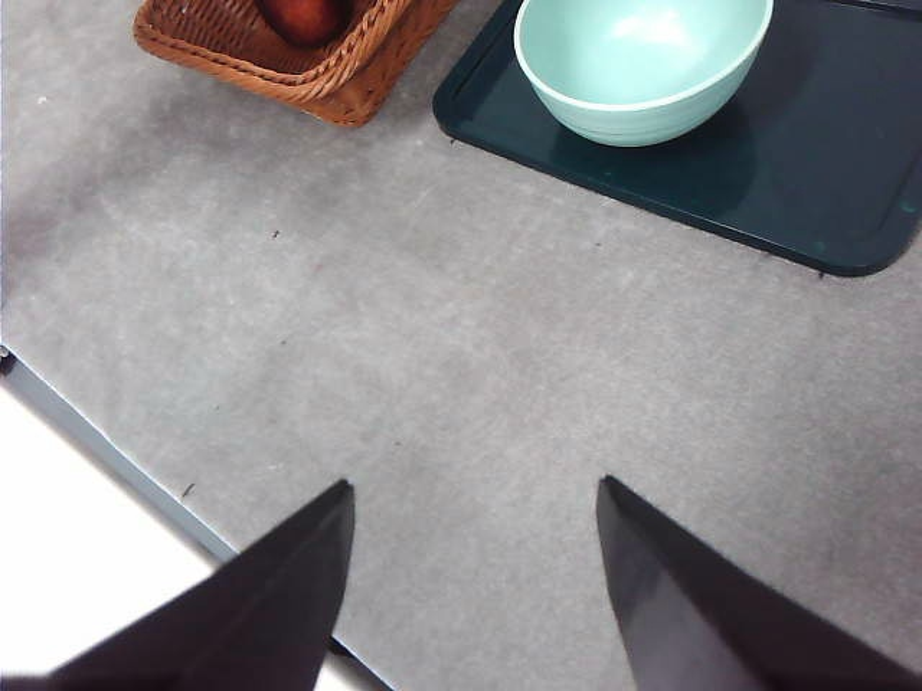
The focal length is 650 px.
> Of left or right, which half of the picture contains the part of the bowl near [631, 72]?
right
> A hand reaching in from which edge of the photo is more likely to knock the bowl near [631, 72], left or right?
right
